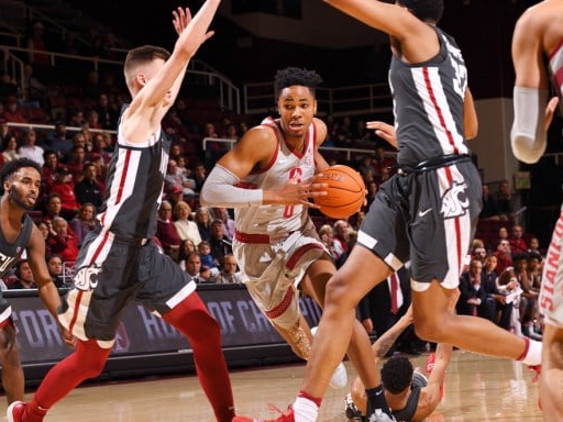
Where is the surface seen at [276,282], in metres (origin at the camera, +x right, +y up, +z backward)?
(-0.03, -0.44, -6.31)

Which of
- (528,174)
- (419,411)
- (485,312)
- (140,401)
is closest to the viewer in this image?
(419,411)

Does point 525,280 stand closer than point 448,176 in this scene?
No

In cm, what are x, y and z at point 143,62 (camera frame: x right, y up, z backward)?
(-74, 80, -554)

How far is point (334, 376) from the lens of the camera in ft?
21.4

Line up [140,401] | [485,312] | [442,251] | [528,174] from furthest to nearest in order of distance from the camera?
[528,174] → [485,312] → [140,401] → [442,251]

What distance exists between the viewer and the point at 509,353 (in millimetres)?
5399

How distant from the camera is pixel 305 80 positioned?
6135 millimetres

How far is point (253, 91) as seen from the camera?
2550 cm

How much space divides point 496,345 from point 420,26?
1.69 m

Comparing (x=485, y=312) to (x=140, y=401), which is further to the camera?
(x=485, y=312)

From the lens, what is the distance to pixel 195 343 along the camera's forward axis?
18.2 ft

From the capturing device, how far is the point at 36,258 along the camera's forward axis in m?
6.80

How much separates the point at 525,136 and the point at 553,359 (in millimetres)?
859

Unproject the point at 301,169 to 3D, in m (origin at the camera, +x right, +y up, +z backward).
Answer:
(0.12, 0.25, -6.23)

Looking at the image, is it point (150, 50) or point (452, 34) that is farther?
point (452, 34)

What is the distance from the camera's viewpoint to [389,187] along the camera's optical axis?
5196 millimetres

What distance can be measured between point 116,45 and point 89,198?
10.6 m

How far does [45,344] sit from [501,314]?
7.28 meters

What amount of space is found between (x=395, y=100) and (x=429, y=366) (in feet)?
7.06

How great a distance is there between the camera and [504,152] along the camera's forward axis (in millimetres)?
23997

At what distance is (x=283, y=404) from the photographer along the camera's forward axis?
777cm

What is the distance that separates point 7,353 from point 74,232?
5533 millimetres
